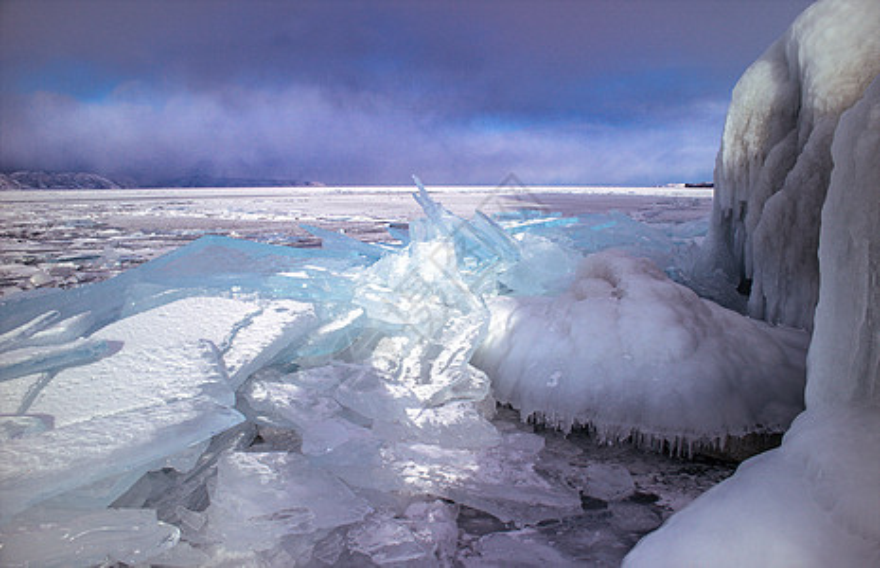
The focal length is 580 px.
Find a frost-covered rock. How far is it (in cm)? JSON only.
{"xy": [642, 358], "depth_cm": 339.2}
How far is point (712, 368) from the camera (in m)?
3.283
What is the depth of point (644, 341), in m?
3.469
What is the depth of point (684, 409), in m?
3.161
